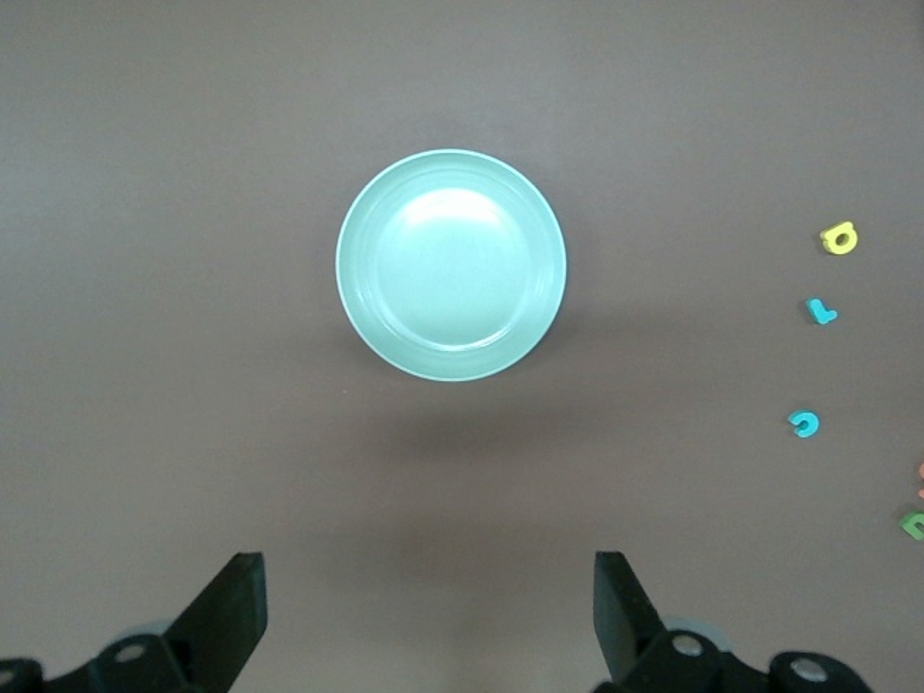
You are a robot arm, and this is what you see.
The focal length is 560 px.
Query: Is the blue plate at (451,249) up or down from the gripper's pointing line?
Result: up
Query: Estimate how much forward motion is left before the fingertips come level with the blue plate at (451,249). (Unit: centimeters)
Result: approximately 34.2 cm
